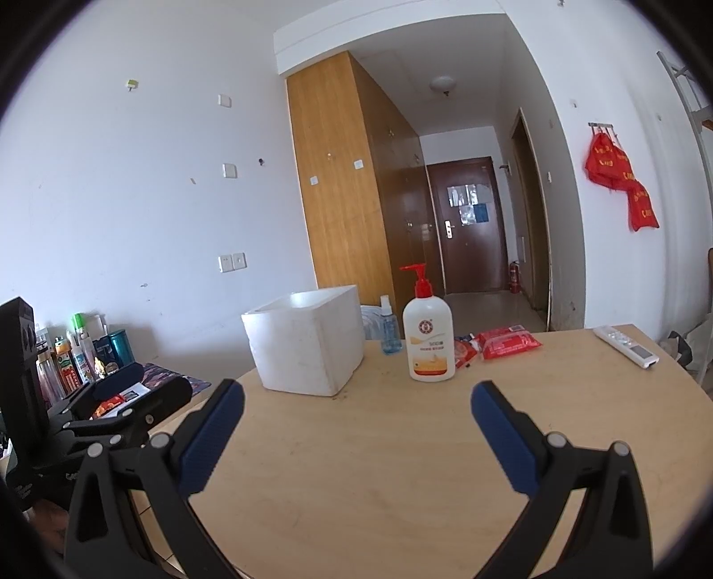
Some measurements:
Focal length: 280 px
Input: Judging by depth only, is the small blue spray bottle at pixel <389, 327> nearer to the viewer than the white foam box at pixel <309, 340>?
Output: no
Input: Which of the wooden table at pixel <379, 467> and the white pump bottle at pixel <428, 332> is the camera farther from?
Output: the white pump bottle
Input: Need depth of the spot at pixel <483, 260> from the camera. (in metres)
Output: 3.766 metres
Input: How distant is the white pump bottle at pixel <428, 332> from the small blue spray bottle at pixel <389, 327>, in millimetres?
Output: 170 millimetres
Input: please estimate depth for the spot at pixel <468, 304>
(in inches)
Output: 132.6 inches
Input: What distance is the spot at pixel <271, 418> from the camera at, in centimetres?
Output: 40.9 centimetres
